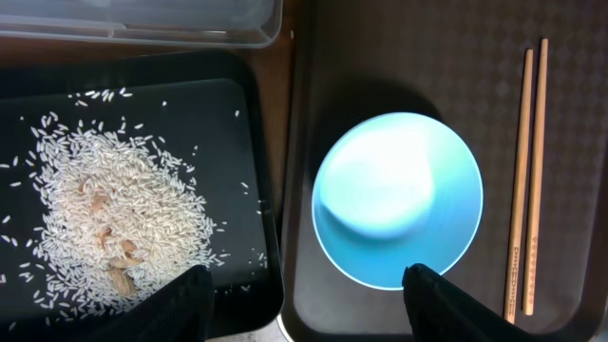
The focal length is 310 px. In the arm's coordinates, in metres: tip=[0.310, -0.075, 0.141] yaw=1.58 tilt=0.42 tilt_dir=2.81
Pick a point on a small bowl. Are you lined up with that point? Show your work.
Small bowl: pixel (397, 199)
Spot straight below the gripper: (276, 201)
Offset right in the image ≈ 0.100 m
Offset up in the image ≈ 0.002 m
Image right, in the arm's axes = (cos(yaw), sin(yaw)) = (cos(1.58), sin(1.58)) = (-0.009, 1.000)
Image up, in the arm's axes = (-sin(yaw), cos(yaw)) = (-1.000, -0.009)
Move = offset right · image right + offset up · image up = 0.100 · (-0.009, 1.000) + 0.002 · (-1.000, -0.009) = (-0.003, 0.100) m
New position = tip + move = (0.310, -0.075) + (-0.003, 0.100) = (0.307, 0.025) m
Distance to move = √((-0.003)² + 0.100²) = 0.100 m
Lined up (within 0.02 m)? 0.100 ≥ 0.02, so no
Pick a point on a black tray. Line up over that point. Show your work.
Black tray: pixel (271, 237)
Spot straight below the gripper: (276, 201)
Offset right in the image ≈ -0.003 m
Offset up in the image ≈ -0.028 m
Image right, in the arm's axes = (cos(yaw), sin(yaw)) = (cos(1.58), sin(1.58)) = (-0.009, 1.000)
Image up, in the arm's axes = (-sin(yaw), cos(yaw)) = (-1.000, -0.009)
Move = offset right · image right + offset up · image up = -0.003 · (-0.009, 1.000) + (-0.028) · (-1.000, -0.009) = (0.028, -0.003) m
New position = tip + move = (0.310, -0.075) + (0.028, -0.003) = (0.338, -0.078) m
Distance to move = √(0.028² + (-0.003)²) = 0.028 m
Already lined up (within 0.02 m)? 0.028 ≥ 0.02, so no
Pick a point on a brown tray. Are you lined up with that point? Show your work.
Brown tray: pixel (399, 57)
Spot straight below the gripper: (276, 201)
Offset right in the image ≈ 0.099 m
Offset up in the image ≈ 0.117 m
Image right, in the arm's axes = (cos(yaw), sin(yaw)) = (cos(1.58), sin(1.58)) = (-0.009, 1.000)
Image up, in the arm's axes = (-sin(yaw), cos(yaw)) = (-1.000, -0.009)
Move = offset right · image right + offset up · image up = 0.099 · (-0.009, 1.000) + 0.117 · (-1.000, -0.009) = (-0.118, 0.098) m
New position = tip + move = (0.310, -0.075) + (-0.118, 0.098) = (0.192, 0.023) m
Distance to move = √((-0.118)² + 0.098²) = 0.153 m
Lined up (within 0.02 m)? 0.153 ≥ 0.02, so no
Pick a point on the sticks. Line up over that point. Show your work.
Sticks: pixel (522, 171)
Spot straight below the gripper: (276, 201)
Offset right in the image ≈ 0.217 m
Offset up in the image ≈ 0.025 m
Image right, in the arm's axes = (cos(yaw), sin(yaw)) = (cos(1.58), sin(1.58)) = (-0.009, 1.000)
Image up, in the arm's axes = (-sin(yaw), cos(yaw)) = (-1.000, -0.009)
Move = offset right · image right + offset up · image up = 0.217 · (-0.009, 1.000) + 0.025 · (-1.000, -0.009) = (-0.027, 0.217) m
New position = tip + move = (0.310, -0.075) + (-0.027, 0.217) = (0.283, 0.142) m
Distance to move = √((-0.027)² + 0.217²) = 0.219 m
Already lined up (within 0.02 m)? 0.219 ≥ 0.02, so no
